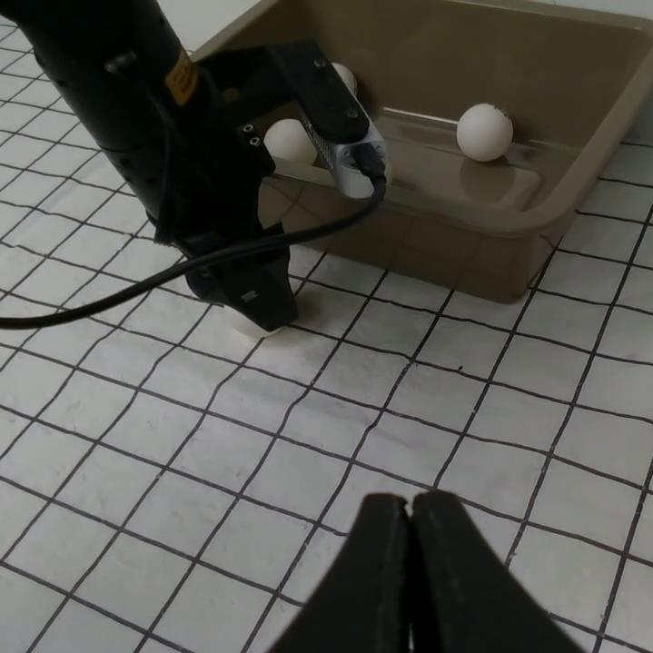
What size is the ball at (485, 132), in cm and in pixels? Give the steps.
True size ≈ 4.1 cm
Opposite edges: (485, 103), (485, 161)
Apparent size = 161 - 103 = 58 px
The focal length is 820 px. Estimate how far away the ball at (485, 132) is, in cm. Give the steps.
Depth = focal length × true size / apparent size = 820 × 4.1 / 58 = 58.0 cm
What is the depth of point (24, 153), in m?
0.724
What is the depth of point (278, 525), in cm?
42.8
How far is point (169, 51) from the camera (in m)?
0.356
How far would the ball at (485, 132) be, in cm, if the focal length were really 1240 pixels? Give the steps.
Depth = focal length × true size / apparent size = 1240 × 4.1 / 58 = 87.7 cm
